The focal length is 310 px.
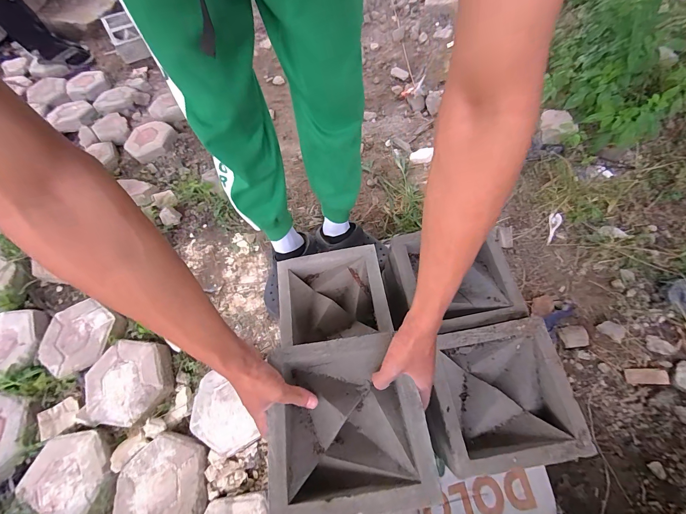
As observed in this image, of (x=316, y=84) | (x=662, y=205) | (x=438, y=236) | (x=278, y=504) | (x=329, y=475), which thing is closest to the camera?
(x=438, y=236)

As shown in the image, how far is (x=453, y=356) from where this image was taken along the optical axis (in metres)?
0.525

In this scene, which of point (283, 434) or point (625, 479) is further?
point (625, 479)

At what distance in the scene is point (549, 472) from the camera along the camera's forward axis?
0.628 m

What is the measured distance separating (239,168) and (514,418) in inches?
25.90

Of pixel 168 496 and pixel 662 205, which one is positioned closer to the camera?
pixel 168 496

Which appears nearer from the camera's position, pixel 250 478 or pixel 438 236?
pixel 438 236

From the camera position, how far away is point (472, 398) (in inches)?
19.31

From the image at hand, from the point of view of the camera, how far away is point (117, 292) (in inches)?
10.07

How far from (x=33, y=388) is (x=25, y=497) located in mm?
237

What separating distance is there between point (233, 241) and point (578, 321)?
996 millimetres

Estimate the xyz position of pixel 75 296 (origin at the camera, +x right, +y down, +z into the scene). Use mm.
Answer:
(-827, 123, 942)

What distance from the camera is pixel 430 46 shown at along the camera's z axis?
1.554 metres

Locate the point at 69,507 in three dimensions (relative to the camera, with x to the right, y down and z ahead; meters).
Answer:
(-0.575, 0.527, 0.642)

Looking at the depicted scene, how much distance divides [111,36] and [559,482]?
2630 mm

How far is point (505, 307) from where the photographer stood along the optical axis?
1.765 feet

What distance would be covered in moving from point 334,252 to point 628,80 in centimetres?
101.1

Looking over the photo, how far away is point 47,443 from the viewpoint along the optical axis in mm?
716

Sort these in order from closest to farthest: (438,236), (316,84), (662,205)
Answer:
1. (438,236)
2. (316,84)
3. (662,205)

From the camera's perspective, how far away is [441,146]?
26.2cm

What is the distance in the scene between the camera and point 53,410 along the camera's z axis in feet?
2.513

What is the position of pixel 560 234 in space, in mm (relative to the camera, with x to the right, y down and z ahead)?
(641, -67, 900)

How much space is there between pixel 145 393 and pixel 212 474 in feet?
0.845
